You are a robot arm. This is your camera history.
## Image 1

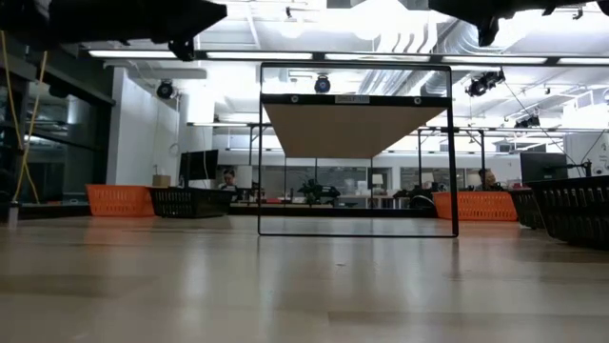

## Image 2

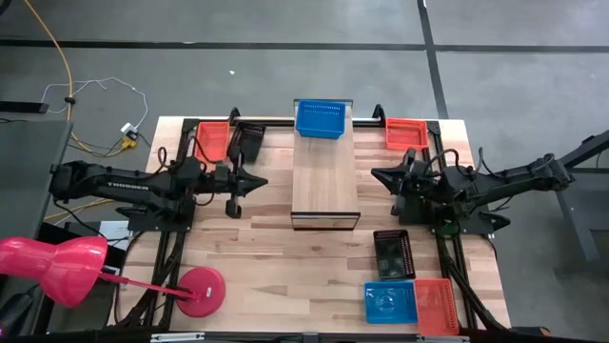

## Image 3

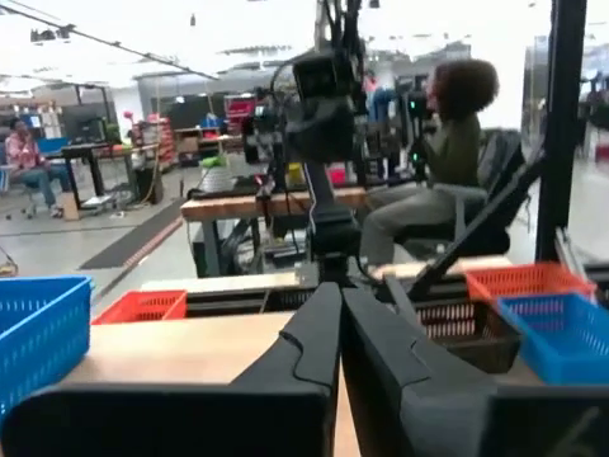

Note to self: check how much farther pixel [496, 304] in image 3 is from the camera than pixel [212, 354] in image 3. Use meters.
Approximately 0.234 m
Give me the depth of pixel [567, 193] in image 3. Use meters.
Approximately 0.634 m
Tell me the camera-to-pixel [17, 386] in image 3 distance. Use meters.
Approximately 0.261 m
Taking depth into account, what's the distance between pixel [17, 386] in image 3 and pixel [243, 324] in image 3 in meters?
Approximately 0.170 m
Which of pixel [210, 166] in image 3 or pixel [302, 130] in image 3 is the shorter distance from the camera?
Pixel [302, 130] in image 3
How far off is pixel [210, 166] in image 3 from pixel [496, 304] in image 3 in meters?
Approximately 1.636 m
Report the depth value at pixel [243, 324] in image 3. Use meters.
Approximately 0.370 m
